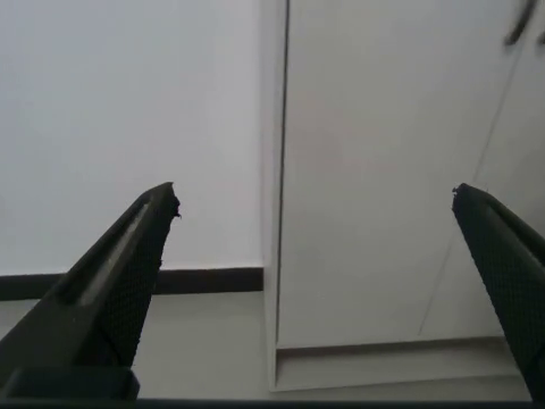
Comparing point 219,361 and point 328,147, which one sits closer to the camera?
point 328,147

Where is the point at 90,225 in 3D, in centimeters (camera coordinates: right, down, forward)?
(-40.2, 4.7, 82.3)

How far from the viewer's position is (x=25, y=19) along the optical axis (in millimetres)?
628

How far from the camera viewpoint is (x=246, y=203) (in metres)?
0.83

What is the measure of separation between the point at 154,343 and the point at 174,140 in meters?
0.45

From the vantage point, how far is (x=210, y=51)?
2.203ft

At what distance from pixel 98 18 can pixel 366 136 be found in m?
0.51

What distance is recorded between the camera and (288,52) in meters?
0.40

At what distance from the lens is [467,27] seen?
1.324ft

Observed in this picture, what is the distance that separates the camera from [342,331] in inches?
25.85

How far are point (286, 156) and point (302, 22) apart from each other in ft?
0.50

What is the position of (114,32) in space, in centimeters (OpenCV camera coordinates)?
(-27.4, -29.8, 64.7)

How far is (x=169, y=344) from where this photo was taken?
824 millimetres

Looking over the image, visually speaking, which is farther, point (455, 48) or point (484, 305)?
point (484, 305)

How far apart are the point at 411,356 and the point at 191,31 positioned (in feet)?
2.61

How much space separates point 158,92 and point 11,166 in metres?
0.34

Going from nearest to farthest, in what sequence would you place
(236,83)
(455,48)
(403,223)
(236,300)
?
(455,48)
(403,223)
(236,83)
(236,300)

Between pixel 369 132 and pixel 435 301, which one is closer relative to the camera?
pixel 369 132

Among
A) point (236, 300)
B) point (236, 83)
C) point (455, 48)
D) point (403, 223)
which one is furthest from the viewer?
point (236, 300)

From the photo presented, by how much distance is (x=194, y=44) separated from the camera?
2.181 ft

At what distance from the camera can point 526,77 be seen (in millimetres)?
439

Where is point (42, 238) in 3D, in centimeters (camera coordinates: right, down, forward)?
(-51.1, 7.5, 83.0)

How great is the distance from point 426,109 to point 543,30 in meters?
0.15
